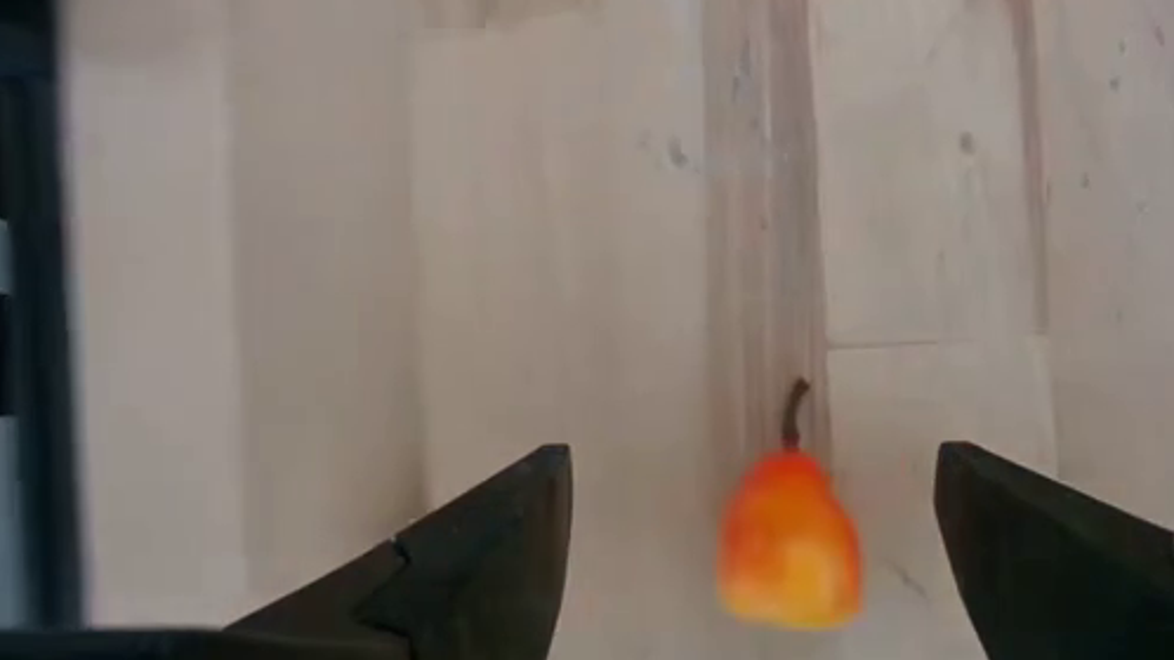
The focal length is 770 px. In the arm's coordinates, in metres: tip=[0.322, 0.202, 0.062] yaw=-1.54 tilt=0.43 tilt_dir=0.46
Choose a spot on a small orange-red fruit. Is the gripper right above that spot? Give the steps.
Small orange-red fruit: pixel (786, 538)
Spot straight below the gripper: (776, 438)
Gap right in the image ~ 0.004 m
Gap up in the image ~ -0.016 m
Image right, in the arm's axes = (cos(yaw), sin(yaw)) = (cos(-1.54), sin(-1.54)) = (0.031, -1.000)
Image up, in the arm's axes = (-sin(yaw), cos(yaw)) = (1.000, 0.031)
Move = gap right * image right + gap up * image up = 0.004 * (0.031, -1.000) + (-0.016) * (1.000, 0.031) = (-0.016, -0.004) m
Goal = tip + move = (0.322, 0.202) + (-0.016, -0.004) = (0.306, 0.198) m
Length of the move = sqrt((-0.016)**2 + (-0.004)**2) = 0.016 m
Lined up (within 0.02 m)? 0.016 < 0.02, so yes
